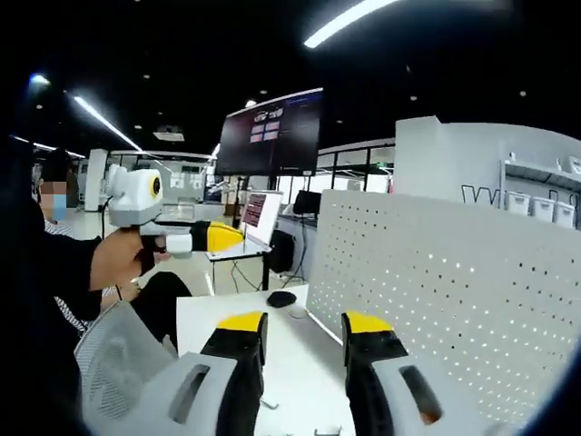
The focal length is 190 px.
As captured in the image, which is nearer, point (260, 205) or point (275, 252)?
point (260, 205)

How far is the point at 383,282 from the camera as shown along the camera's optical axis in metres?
0.328

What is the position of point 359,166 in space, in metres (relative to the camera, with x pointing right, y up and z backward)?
(1.364, 1.309, -4.202)

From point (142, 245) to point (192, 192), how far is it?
5.571 meters

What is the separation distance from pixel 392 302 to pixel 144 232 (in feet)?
1.295

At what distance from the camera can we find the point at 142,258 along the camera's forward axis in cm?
19.0

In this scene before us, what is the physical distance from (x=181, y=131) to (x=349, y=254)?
5236mm

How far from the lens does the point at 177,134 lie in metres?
4.006

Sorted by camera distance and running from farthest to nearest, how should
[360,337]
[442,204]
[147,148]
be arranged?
[147,148], [442,204], [360,337]

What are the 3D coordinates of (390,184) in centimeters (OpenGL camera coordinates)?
(136.4, 57.9, -266.9)

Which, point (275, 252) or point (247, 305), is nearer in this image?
point (247, 305)

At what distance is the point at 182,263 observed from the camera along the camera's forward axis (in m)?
2.456

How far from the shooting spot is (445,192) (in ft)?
6.873

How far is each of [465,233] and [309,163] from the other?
0.520 meters

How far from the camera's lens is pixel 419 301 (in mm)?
257

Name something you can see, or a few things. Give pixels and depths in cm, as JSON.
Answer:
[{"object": "mouse", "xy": [281, 299], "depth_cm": 59.2}, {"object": "white table", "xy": [273, 359], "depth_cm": 33.8}, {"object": "dark wall screen", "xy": [270, 132], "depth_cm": 72.4}]

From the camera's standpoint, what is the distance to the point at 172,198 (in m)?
4.569

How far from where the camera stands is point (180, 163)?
458.3cm
